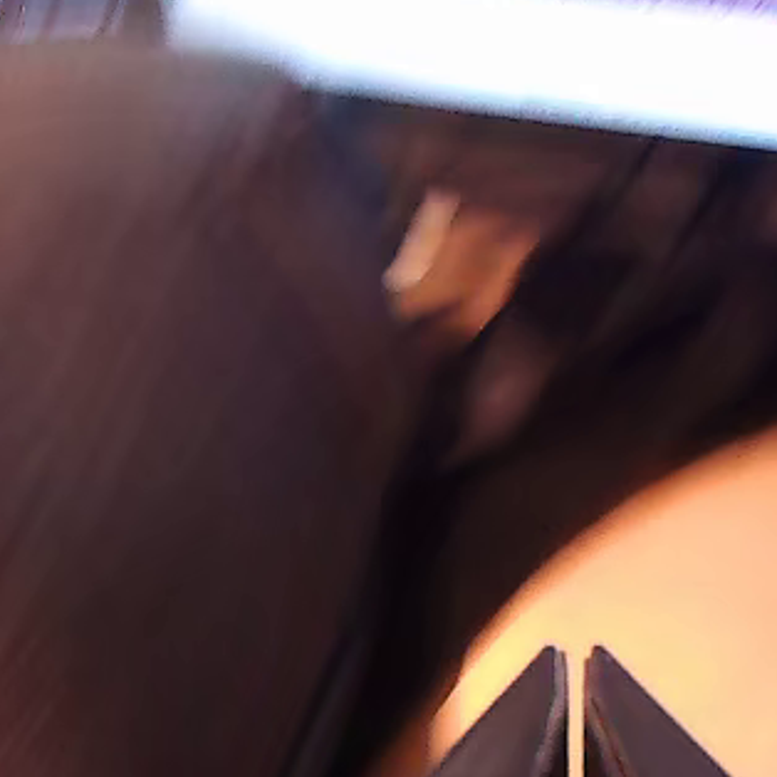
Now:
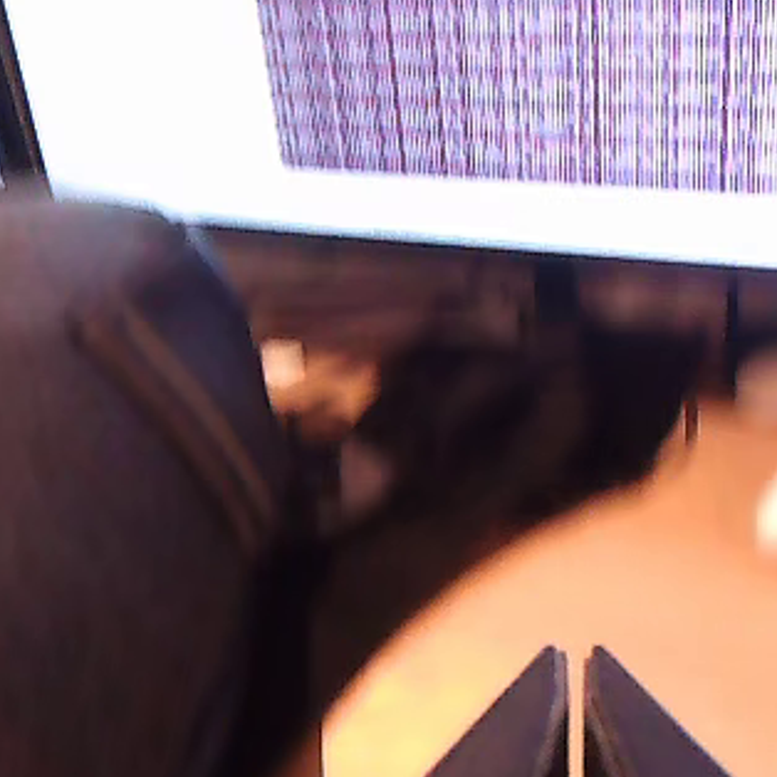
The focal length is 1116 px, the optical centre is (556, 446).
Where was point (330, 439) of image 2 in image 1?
[465, 348]
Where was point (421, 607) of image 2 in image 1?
[560, 551]
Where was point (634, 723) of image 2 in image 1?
on the gripper
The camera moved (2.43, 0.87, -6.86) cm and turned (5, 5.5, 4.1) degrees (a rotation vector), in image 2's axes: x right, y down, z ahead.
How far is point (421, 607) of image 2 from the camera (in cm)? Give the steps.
Same point in image 1: (560, 551)
Lens distortion: small
Corrected for the turn = (560, 551) rotated by (-5, -5.5, -4.1) degrees = (463, 654)
Shift in y = 654 - 607 = 47 px
Pixels from centre = 654 - 446 = 208 px
Depth = (focal length * move down - pixels from centre * move ahead) / shift = (1116 * 0.87 - 208 * (-6.86)) / 47 = (970.92 - (-1426.88)) / 47 = 2397.8 / 47 = 51.0 cm
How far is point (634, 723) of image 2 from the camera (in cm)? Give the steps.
Same point in image 1: it moves with the camera, so can't triangulate
Estimated depth: about 10.8 cm
